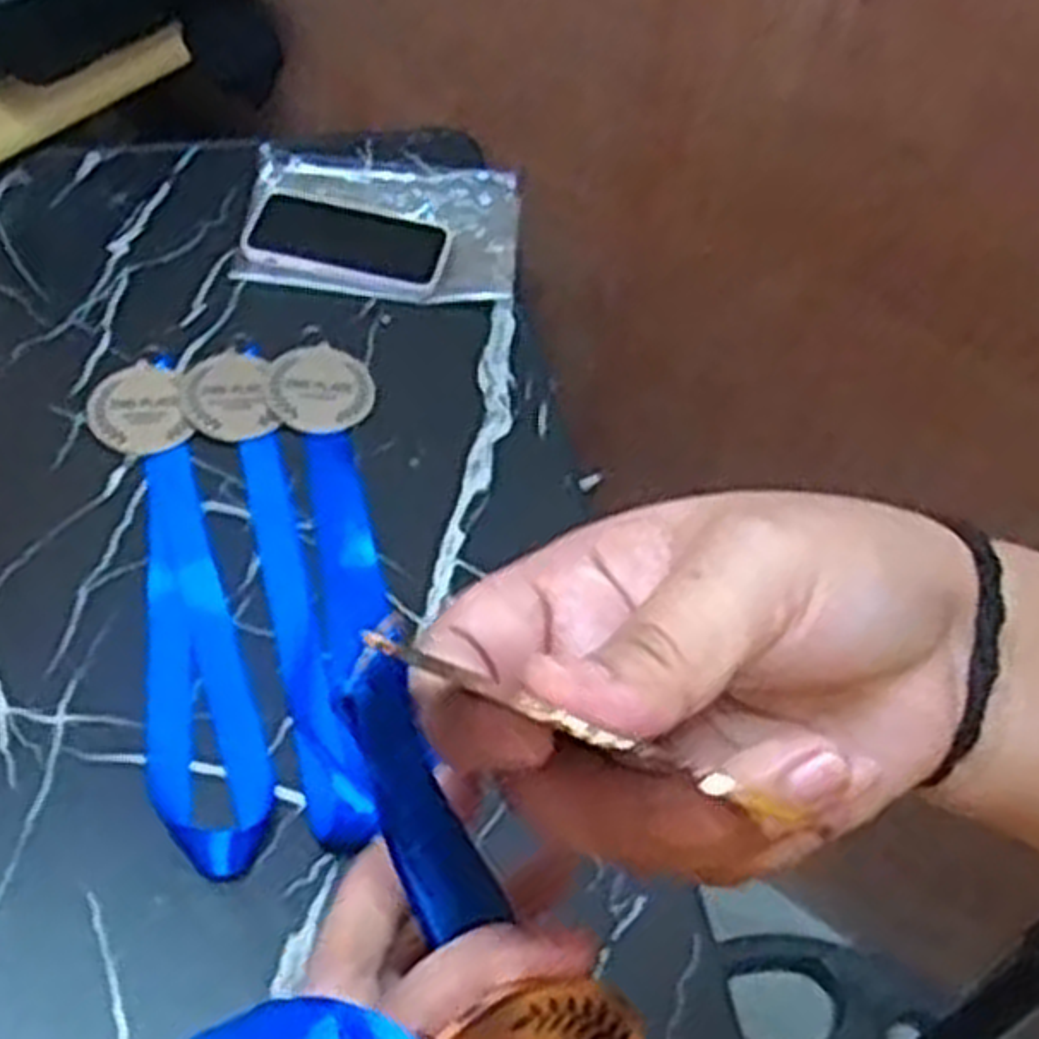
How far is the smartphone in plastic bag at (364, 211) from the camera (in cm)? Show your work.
Edges: (247, 216), (517, 243)
Real span ≈ 20.4 cm
Apparent span = √((517 − 247)² + (243 − 216)²) = 271 px
Focal length ≈ 1360 px
Distance = focal length × real span ÷ apparent span = 1360 × 20.4 ÷ 271 = 102.4 cm
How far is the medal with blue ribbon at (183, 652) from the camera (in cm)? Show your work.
Edges: (114, 372), (236, 876)
Real span ≈ 31.1 cm
Apparent span = √((236 − 114)² + (876 − 372)²) = 519 px
Distance = focal length × real span ÷ apparent span = 1360 × 31.1 ÷ 519 = 81.5 cm
